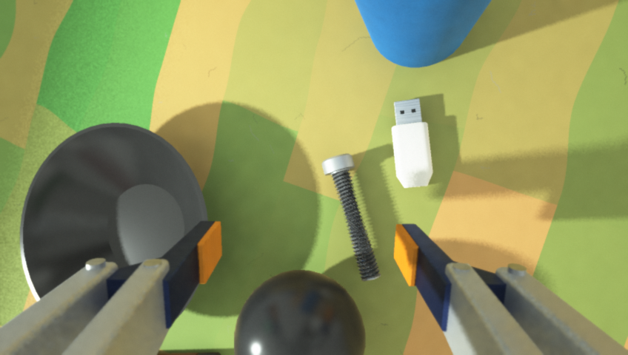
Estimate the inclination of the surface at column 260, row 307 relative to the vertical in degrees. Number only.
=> 41
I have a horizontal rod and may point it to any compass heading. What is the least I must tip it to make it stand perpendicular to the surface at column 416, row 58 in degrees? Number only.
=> 6
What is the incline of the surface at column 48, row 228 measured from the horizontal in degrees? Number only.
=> 45
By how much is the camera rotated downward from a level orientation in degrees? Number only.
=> 76
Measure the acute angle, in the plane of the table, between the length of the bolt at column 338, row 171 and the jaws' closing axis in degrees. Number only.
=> 73
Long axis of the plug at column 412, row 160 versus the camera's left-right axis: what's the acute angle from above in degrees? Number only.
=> 85
